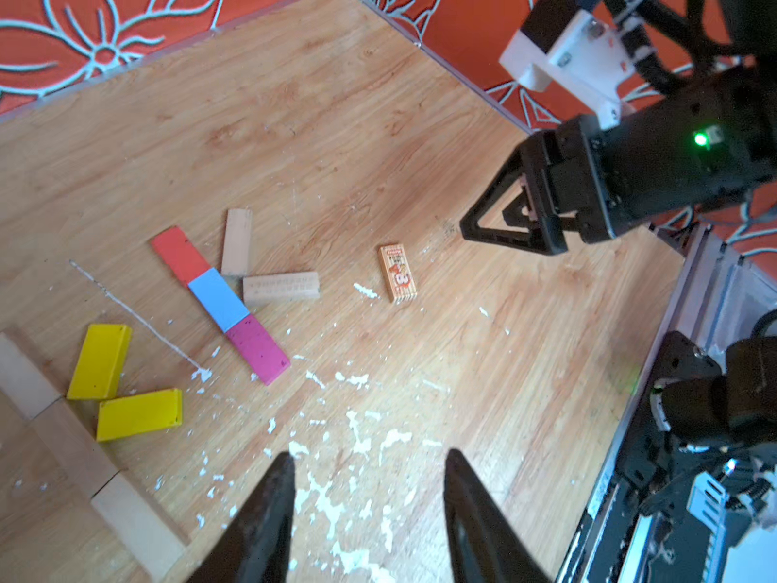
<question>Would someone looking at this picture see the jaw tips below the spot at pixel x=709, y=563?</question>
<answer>no</answer>
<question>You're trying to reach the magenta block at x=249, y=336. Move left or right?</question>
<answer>left</answer>
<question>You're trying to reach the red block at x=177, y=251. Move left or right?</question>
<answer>left</answer>
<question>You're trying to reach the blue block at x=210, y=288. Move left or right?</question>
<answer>left</answer>
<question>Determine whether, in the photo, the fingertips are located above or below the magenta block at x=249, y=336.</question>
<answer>below</answer>
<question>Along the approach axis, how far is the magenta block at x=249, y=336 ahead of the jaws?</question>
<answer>18.9 centimeters</answer>
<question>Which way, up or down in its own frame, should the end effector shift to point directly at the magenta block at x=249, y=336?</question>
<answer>down</answer>
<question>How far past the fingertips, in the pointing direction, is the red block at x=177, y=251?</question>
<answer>24.4 centimeters</answer>
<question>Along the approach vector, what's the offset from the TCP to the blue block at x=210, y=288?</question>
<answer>22.0 centimeters</answer>
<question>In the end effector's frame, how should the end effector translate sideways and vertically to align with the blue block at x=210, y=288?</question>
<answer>15.6 centimeters to the left, 6.2 centimeters down</answer>
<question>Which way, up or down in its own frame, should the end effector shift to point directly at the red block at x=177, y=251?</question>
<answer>down</answer>
